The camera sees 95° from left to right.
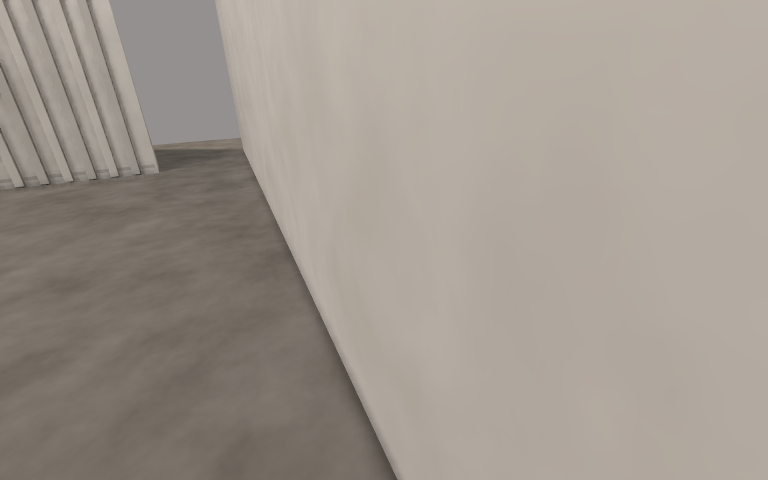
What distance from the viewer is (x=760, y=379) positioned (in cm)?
11.9

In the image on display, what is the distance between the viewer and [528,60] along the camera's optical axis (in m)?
0.181

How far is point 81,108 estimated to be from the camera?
2.534m

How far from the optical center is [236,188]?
2.326 metres

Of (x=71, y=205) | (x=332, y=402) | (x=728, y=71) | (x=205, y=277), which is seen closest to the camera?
(x=728, y=71)

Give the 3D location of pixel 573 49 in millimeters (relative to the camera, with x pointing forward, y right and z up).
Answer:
(158, 85, 85)

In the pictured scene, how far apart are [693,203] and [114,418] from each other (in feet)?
3.100

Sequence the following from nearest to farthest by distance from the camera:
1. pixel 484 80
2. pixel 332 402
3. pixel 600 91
pixel 600 91 < pixel 484 80 < pixel 332 402

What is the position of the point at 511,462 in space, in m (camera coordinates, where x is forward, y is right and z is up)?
(0.265, 0.096, -0.168)

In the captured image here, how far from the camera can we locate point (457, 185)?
0.261 metres

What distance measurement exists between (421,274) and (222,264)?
1161 mm

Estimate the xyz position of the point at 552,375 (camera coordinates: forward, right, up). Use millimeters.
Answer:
(209, 100, -80)

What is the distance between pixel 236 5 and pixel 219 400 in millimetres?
1574

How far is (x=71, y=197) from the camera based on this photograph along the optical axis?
7.419ft

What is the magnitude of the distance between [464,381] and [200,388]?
27.07 inches

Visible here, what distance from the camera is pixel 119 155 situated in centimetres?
272.2

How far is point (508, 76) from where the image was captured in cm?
19.6

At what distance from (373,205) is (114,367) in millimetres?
821

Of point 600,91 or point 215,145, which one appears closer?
point 600,91

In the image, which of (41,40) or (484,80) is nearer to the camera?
(484,80)

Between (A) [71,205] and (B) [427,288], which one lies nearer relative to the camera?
(B) [427,288]

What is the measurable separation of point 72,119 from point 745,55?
3.452 meters

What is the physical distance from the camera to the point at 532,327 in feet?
0.710
